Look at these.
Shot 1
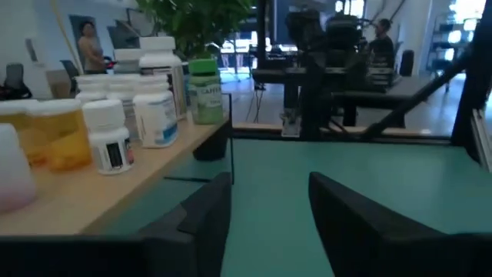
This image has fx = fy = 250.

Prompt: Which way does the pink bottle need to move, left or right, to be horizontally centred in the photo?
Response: Right

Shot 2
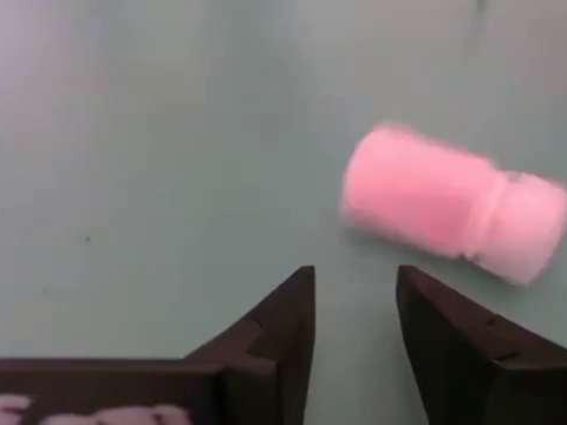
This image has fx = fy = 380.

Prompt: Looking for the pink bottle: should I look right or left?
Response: Right

